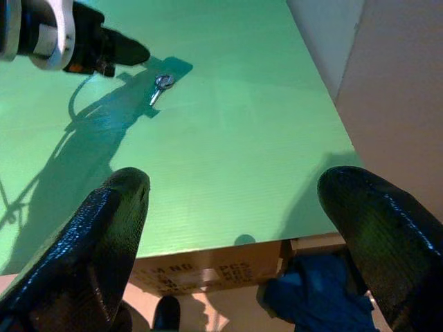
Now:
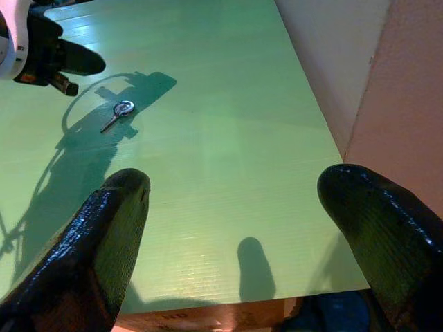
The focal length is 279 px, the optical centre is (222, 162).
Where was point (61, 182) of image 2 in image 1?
[88, 158]
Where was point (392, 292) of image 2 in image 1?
on the gripper
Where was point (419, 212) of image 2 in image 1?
on the gripper
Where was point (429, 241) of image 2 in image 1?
on the gripper
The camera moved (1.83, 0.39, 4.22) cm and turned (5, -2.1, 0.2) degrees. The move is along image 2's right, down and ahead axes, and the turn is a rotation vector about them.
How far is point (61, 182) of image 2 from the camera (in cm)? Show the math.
Same point in image 1: (88, 158)
Lens distortion: small
Corrected for the turn = (88, 158) rotated by (-5, 2.1, -0.2) degrees = (100, 183)
Parallax in x = 100 − 61 = 39 px
Pixels from centre = 100 − 222 = -122 px
Depth = (focal length × move right − pixels from centre × move ahead) ÷ parallax = (279 × 1.83 − (-122) × 4.22) ÷ 39 = (510.57 − (-514.84)) ÷ 39 = 1025.41 ÷ 39 = 26.3 cm
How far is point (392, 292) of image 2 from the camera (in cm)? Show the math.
Same point in image 1: it moves with the camera, so can't triangulate
Estimated depth ≈ 6.9 cm
